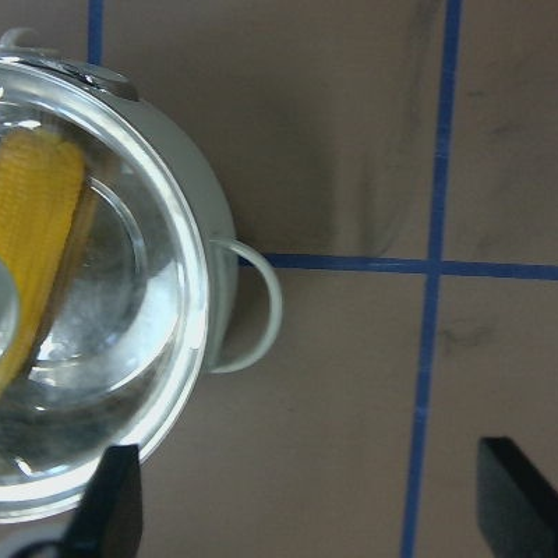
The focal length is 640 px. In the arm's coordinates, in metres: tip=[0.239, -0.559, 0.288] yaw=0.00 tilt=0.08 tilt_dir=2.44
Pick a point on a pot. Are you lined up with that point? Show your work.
Pot: pixel (25, 250)
Spot straight below the gripper: (303, 289)
Gap right in the picture ≈ -0.157 m
Gap up in the picture ≈ 0.039 m
Picture right, in the arm's axes = (cos(yaw), sin(yaw)) = (cos(0.00), sin(0.00)) = (1.000, 0.000)
Picture up, in the arm's axes = (-sin(yaw), cos(yaw)) = (0.000, 1.000)
Move = gap right × picture right + gap up × picture up = -0.157 × (1.000, 0.000) + 0.039 × (0.000, 1.000) = (-0.157, 0.039) m
New position = tip + move = (0.239, -0.559) + (-0.157, 0.039) = (0.082, -0.520) m
Distance to move = √((-0.157)² + 0.039²) = 0.162 m
Lined up (within 0.02 m)? 0.162 ≥ 0.02, so no
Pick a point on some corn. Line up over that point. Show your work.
Corn: pixel (38, 175)
Spot straight below the gripper: (303, 289)
Gap right in the picture ≈ -0.147 m
Gap up in the picture ≈ 0.081 m
Picture right, in the arm's axes = (cos(yaw), sin(yaw)) = (cos(0.00), sin(0.00)) = (1.000, 0.000)
Picture up, in the arm's axes = (-sin(yaw), cos(yaw)) = (0.000, 1.000)
Move = gap right × picture right + gap up × picture up = -0.147 × (1.000, 0.000) + 0.081 × (0.000, 1.000) = (-0.147, 0.081) m
New position = tip + move = (0.239, -0.559) + (-0.147, 0.081) = (0.092, -0.478) m
Distance to move = √((-0.147)² + 0.081²) = 0.168 m
Lined up before moving (within 0.02 m)? 0.168 ≥ 0.02, so no
